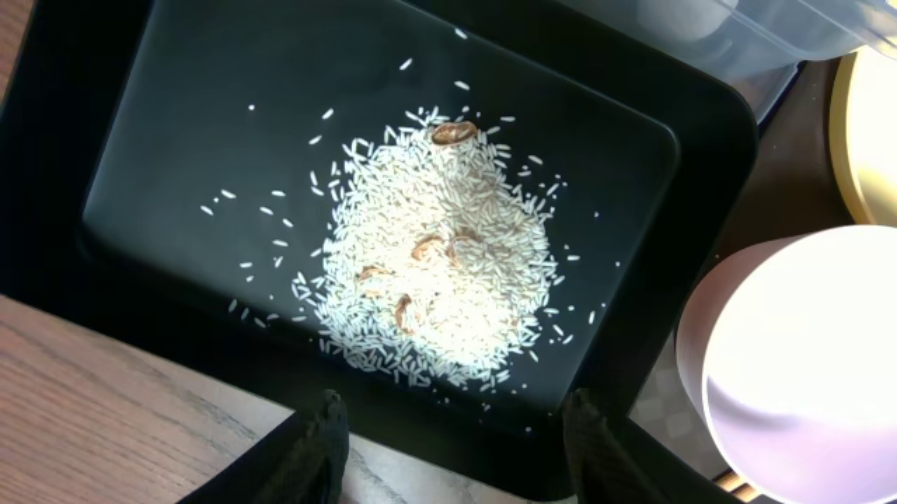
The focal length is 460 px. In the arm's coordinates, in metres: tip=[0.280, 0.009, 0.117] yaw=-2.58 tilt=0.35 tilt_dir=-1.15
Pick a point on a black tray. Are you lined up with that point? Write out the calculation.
Black tray: pixel (646, 135)
Going straight down, the gripper lands at: (437, 297)
Offset right in the image ≈ 0.099 m
Offset up in the image ≈ 0.077 m
Image right, in the arm's axes = (cos(yaw), sin(yaw)) = (cos(-2.58), sin(-2.58)) = (-0.846, -0.533)
Image up, in the arm's axes = (-sin(yaw), cos(yaw)) = (0.533, -0.846)
Move = offset right · image right + offset up · image up = 0.099 · (-0.846, -0.533) + 0.077 · (0.533, -0.846) = (-0.043, -0.118) m
Target = tip + move = (0.280, 0.009) + (-0.043, -0.118) = (0.237, -0.109) m
Distance to move = √((-0.043)² + (-0.118)²) = 0.126 m
Lined up (within 0.02 m)? 0.126 ≥ 0.02, so no
